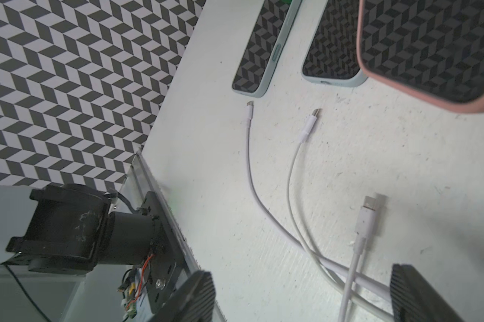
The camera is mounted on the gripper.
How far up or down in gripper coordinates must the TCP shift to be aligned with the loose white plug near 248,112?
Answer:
It's 0.025m down in the gripper's frame.
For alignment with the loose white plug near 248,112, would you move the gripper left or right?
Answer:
Left.
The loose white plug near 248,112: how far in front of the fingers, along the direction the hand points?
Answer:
0.210m along the approach axis.
